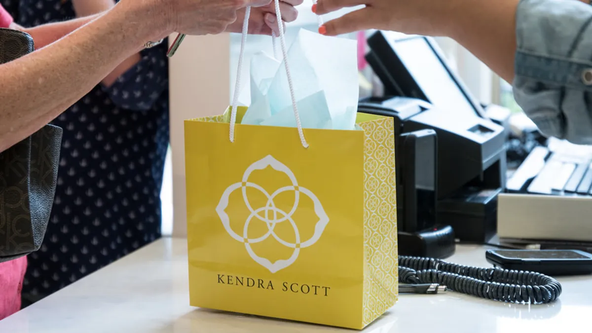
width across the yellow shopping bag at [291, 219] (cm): 23.9
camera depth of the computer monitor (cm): 159.3
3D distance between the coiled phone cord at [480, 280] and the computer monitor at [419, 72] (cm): 49.2
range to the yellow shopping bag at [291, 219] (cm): 108.8
